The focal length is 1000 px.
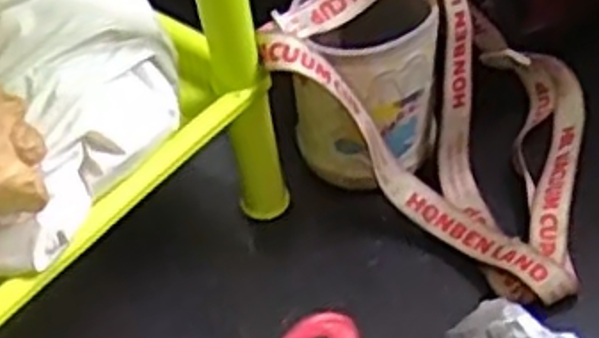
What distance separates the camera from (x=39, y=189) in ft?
1.629

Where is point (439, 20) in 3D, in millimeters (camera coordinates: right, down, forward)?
(86, -91, 618)

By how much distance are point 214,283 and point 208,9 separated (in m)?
0.201

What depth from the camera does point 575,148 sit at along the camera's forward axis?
0.665 metres

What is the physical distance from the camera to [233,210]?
0.676 m

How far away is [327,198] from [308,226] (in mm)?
23

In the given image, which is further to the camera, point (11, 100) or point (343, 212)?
point (343, 212)

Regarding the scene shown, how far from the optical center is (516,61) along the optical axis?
2.200 ft

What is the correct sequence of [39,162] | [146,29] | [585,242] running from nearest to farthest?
[39,162], [146,29], [585,242]

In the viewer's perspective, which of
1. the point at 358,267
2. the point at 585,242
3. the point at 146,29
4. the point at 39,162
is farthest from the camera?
the point at 585,242

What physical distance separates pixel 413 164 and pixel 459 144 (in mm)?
33

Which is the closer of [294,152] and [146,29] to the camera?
[146,29]

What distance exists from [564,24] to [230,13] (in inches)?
15.27

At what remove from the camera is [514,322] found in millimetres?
385

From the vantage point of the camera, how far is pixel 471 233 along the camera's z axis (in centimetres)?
61.9

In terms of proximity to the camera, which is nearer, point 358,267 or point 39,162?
point 39,162

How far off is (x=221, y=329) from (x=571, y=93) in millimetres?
295

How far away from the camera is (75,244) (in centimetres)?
51.3

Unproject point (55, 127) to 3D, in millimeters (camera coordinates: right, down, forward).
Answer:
(-122, -21, 526)

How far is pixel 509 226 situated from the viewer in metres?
0.631

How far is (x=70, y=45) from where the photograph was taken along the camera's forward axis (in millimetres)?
551

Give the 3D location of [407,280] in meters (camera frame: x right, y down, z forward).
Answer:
(0.070, 0.072, 0.642)

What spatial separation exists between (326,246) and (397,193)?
0.221 ft
